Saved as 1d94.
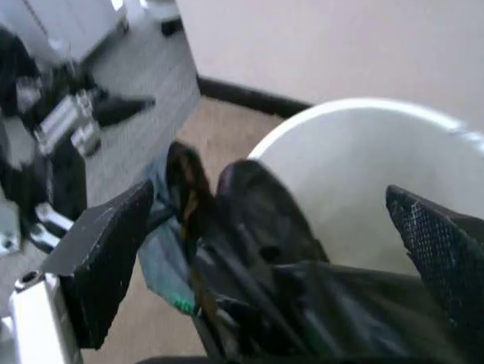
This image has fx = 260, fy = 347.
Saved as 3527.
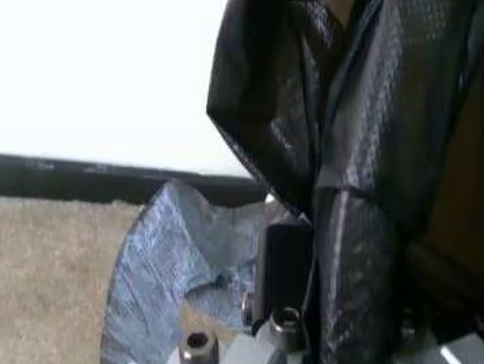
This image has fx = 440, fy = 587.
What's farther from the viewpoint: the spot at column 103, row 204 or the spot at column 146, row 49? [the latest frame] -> The spot at column 103, row 204.
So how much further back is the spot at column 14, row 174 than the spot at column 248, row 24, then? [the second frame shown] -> 46.3cm.
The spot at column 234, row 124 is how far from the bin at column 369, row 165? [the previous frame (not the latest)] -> 46.8cm.
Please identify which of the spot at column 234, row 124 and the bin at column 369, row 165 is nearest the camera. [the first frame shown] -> The bin at column 369, row 165.
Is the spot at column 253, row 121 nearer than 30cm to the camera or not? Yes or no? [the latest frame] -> Yes.
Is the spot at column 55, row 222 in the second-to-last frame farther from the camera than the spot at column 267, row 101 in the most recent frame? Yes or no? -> Yes.
